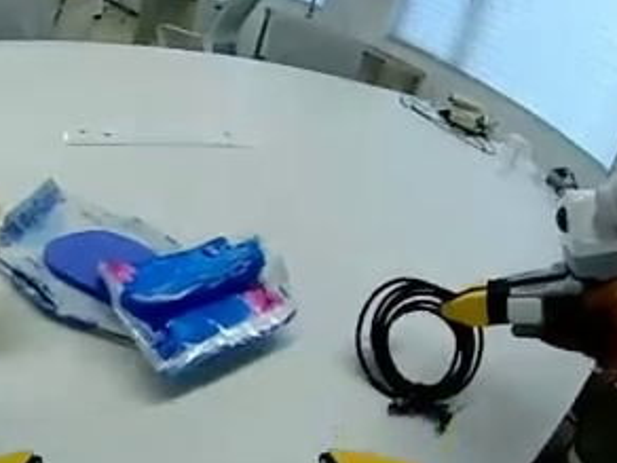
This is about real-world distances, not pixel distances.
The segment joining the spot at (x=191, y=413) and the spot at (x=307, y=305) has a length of 166 mm.
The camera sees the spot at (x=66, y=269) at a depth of 303 mm.
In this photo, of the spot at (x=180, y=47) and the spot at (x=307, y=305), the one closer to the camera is the spot at (x=307, y=305).
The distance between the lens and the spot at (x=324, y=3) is 3201 mm.
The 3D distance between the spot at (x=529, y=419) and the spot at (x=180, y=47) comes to 2731 mm.
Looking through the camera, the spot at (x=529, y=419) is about 395 mm away.
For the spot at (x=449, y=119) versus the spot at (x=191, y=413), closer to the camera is the spot at (x=191, y=413).
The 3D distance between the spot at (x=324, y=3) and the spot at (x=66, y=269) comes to 3434 mm.
